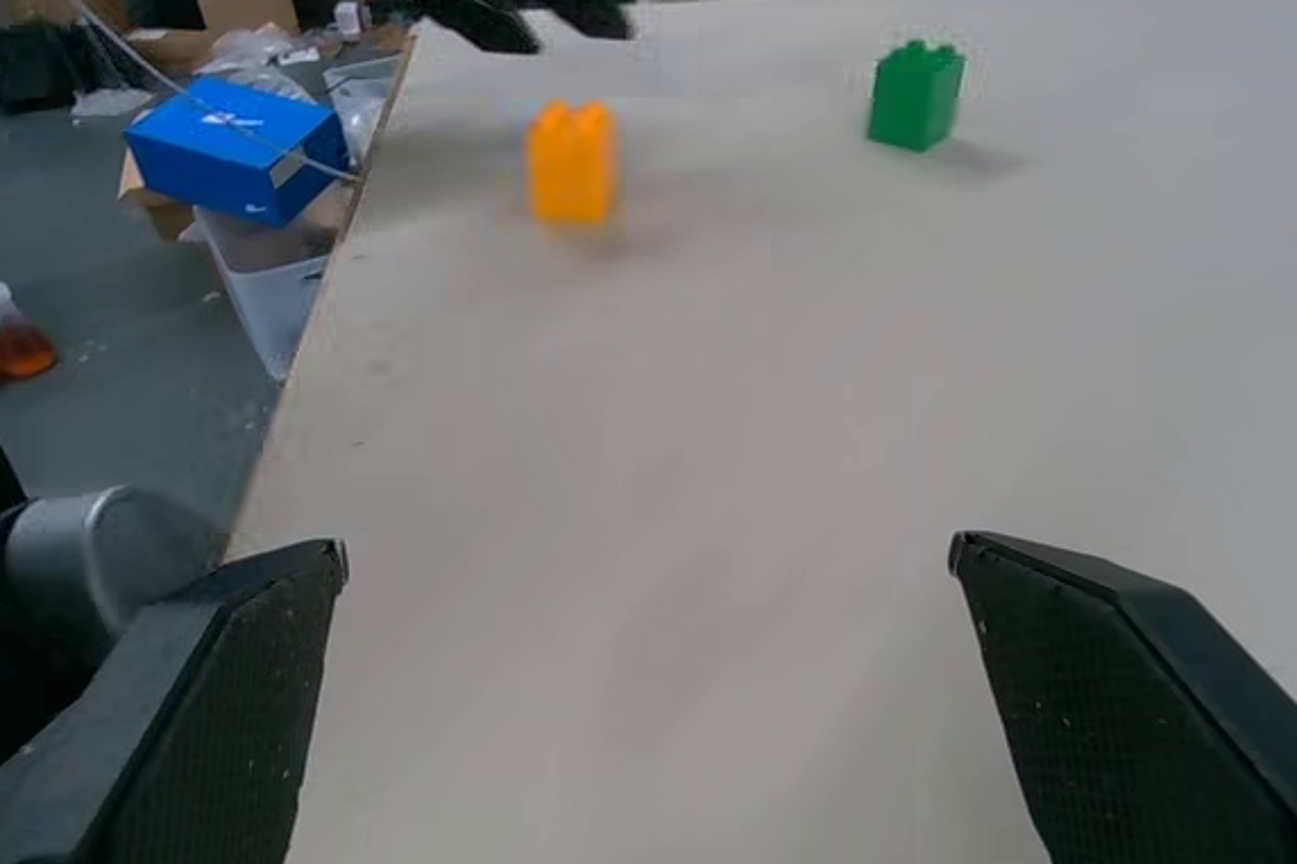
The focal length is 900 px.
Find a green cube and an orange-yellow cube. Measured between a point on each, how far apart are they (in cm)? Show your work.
Green cube: pixel (921, 78), depth: about 40.7 cm
Orange-yellow cube: pixel (572, 144), depth: about 35.2 cm
Offset in the image plane: about 16.5 cm
Depth offset = 40.7 - 35.2 = 5.5 cm
Straight-line distance = sqrt(offset in the image plane^2 + depth offset^2) = sqrt(16.5^2 + 5.5^2) = 17.4 cm
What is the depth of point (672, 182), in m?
0.403
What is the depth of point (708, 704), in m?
0.198
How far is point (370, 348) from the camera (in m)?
0.314
